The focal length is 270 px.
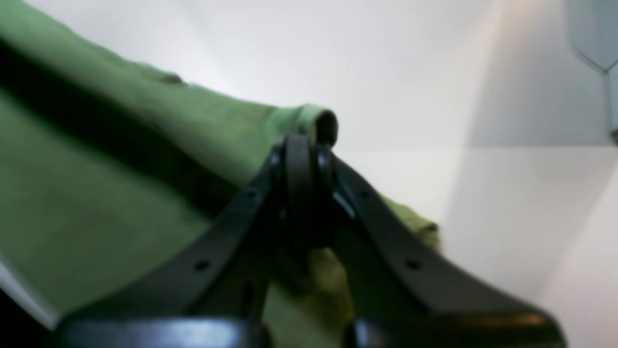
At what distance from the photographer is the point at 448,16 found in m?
0.32

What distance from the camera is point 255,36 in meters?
0.28

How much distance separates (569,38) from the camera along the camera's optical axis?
0.33 metres

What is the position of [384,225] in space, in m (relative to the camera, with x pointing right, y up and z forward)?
(0.020, -0.014, 0.071)

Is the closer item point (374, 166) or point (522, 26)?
point (374, 166)

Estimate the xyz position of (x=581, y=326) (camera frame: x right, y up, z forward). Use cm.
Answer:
(21.3, -11.9, 20.3)

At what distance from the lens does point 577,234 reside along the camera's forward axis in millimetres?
232

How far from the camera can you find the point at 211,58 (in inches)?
10.32

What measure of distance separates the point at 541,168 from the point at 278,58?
280mm

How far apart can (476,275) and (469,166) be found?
96 mm

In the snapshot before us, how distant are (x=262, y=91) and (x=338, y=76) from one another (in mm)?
79

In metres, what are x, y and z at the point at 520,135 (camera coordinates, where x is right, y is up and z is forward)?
(0.214, 0.040, 0.267)

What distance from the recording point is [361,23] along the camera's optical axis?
0.989ft

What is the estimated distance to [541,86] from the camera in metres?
0.29

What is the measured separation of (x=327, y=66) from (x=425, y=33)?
5.18 inches

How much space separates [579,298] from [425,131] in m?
0.18

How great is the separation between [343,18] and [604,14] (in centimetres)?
36.4

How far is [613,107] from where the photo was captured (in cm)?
29.3

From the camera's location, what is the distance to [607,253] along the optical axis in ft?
0.75
